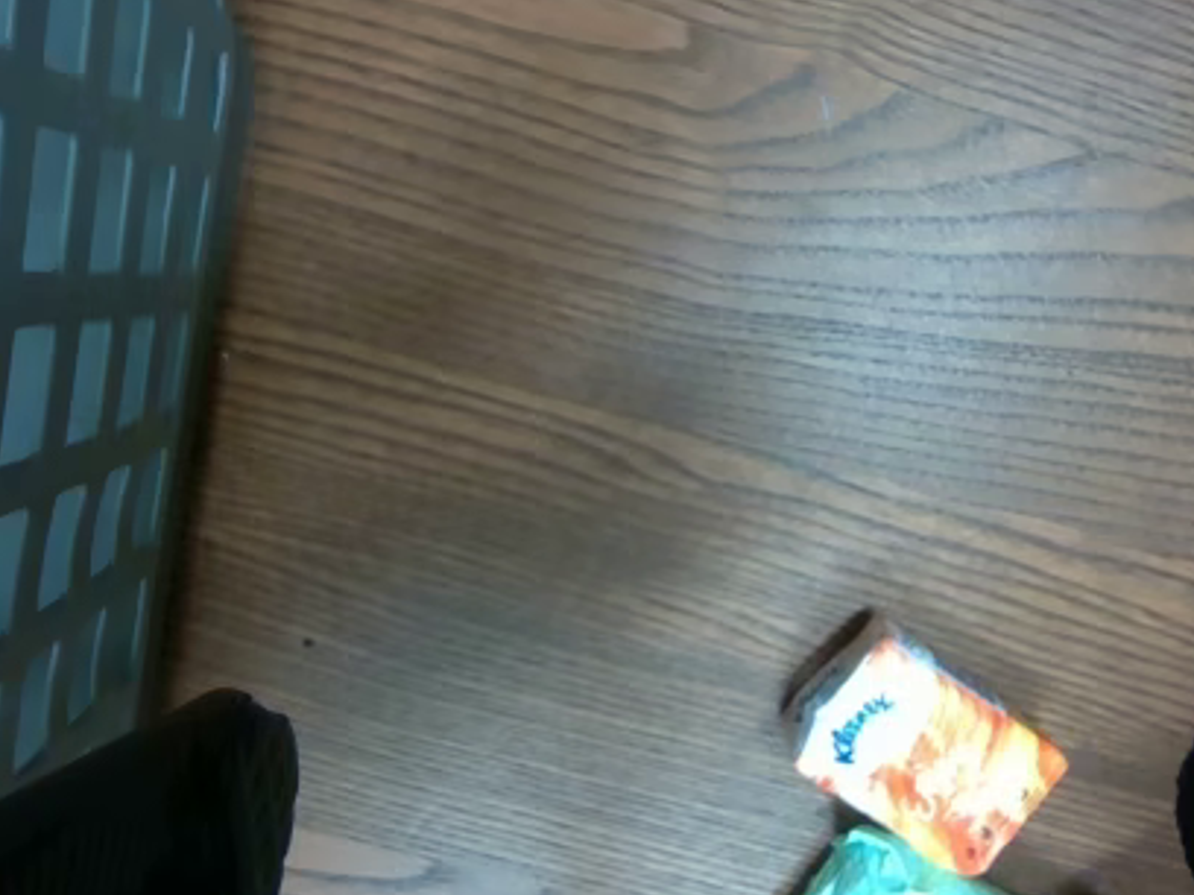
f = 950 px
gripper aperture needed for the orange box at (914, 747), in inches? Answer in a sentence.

To fit around the orange box at (914, 747), the fingers should spread 2.0 inches.

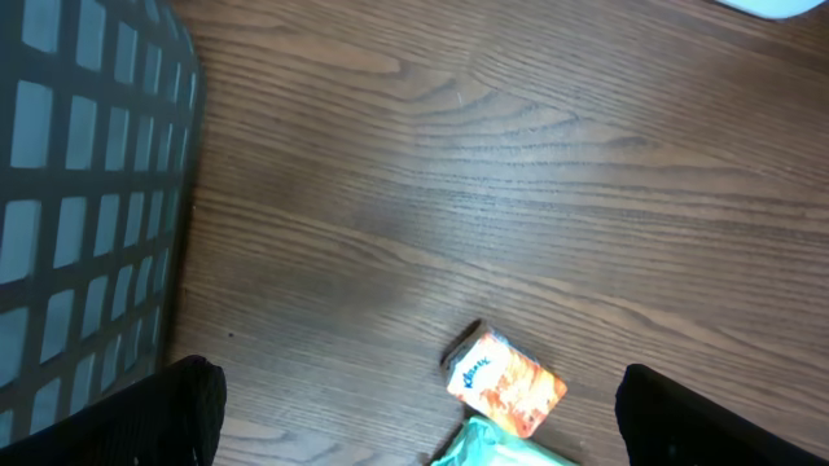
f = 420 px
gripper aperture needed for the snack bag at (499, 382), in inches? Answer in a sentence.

To fit around the snack bag at (499, 382), the fingers should spread 2.0 inches.

